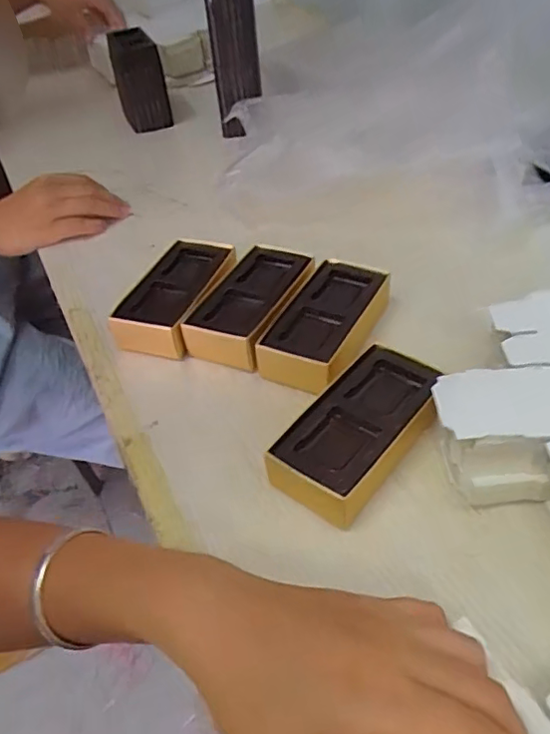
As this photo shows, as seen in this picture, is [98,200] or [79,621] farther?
[98,200]

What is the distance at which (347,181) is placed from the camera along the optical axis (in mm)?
544

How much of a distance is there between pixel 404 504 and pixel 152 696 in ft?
2.721

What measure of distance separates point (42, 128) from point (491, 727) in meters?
0.960

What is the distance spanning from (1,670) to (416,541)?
0.971m

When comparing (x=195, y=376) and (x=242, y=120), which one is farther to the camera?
(x=242, y=120)

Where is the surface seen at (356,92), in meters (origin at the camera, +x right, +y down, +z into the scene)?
(0.086, -0.292, 0.609)

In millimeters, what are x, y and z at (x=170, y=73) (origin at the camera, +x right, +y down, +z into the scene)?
(-159, -447, 873)

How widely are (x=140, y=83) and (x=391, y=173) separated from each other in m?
0.406

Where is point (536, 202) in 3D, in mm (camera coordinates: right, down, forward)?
(230, -144, 504)

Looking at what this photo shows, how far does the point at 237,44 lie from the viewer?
0.594 metres

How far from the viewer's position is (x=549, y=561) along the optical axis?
294 mm

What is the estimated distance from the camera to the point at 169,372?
430mm

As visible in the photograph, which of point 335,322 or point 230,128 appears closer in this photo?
point 335,322

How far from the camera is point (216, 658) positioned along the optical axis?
0.720 feet

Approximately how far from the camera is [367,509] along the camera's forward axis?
12.69 inches

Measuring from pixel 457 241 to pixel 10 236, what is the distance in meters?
0.426

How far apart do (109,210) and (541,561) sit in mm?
497

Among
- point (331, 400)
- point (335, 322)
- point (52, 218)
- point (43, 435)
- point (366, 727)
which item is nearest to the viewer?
point (366, 727)

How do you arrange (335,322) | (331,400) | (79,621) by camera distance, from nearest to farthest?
(79,621)
(331,400)
(335,322)

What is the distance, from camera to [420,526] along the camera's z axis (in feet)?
1.023

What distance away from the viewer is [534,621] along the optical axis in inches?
10.73

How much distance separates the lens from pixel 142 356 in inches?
17.16
